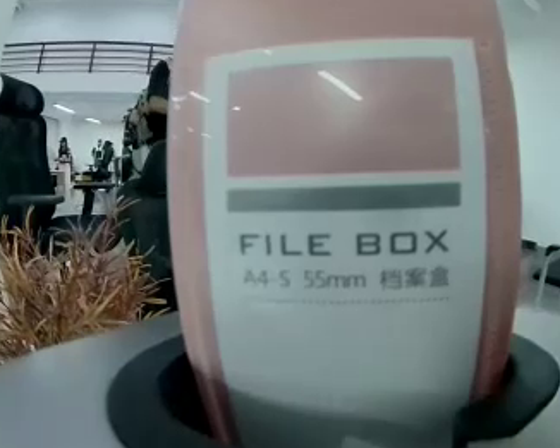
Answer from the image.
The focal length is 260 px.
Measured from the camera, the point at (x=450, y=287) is 0.05m away.
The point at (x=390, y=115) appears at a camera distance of 0.05m.
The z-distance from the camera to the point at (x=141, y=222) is 0.79m.
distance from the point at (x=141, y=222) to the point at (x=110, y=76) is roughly 6.13m
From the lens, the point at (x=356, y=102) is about 0.05m away.
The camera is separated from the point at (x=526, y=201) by 1.79m.
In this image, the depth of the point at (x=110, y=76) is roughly 4.82m.
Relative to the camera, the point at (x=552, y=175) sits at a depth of 1.50m.
